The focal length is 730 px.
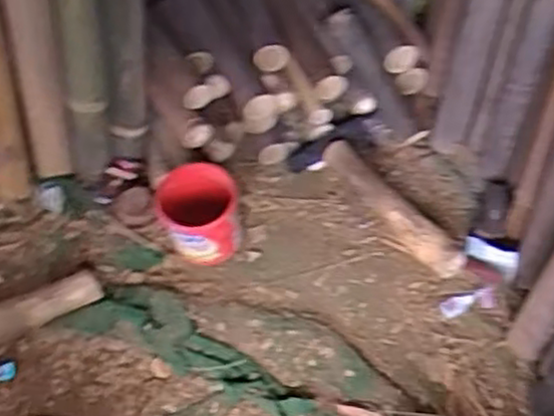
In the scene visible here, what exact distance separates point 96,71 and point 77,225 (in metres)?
0.311

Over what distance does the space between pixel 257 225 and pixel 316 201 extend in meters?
0.133

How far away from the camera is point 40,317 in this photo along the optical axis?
1.341m

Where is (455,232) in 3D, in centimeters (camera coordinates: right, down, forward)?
(36.5, 5.0, 145.8)

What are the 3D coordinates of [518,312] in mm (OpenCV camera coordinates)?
(441, 190, 1287)

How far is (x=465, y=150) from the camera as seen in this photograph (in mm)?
1576

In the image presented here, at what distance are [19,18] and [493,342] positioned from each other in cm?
97.0

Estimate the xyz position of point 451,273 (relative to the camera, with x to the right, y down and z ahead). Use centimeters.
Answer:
(33.3, 12.5, 136.3)

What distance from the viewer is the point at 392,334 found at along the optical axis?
51.98 inches

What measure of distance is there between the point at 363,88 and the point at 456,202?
336 mm

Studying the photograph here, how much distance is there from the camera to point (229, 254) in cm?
144.2

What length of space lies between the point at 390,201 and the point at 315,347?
0.337 metres

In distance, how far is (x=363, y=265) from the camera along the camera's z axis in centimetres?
141.7

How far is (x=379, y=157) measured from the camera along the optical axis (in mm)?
1594

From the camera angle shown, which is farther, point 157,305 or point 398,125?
point 398,125

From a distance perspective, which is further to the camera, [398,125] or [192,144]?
[398,125]

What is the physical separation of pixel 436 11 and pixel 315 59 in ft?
0.939

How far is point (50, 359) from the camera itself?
136.6 cm

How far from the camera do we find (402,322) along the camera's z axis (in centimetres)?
133.5

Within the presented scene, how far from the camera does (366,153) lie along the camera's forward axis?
161.2 cm
